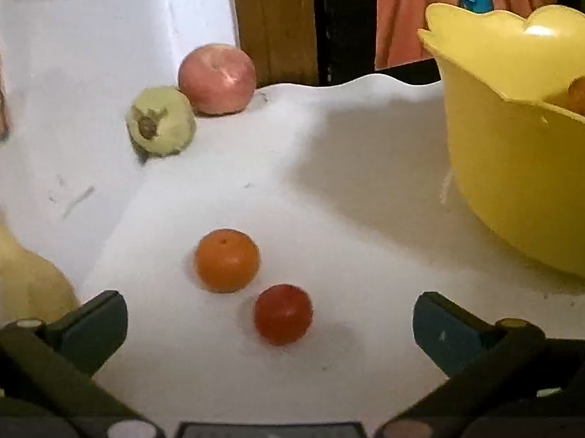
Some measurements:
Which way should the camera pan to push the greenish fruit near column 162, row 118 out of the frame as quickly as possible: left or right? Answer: right
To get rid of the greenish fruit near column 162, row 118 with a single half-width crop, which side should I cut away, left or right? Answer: left
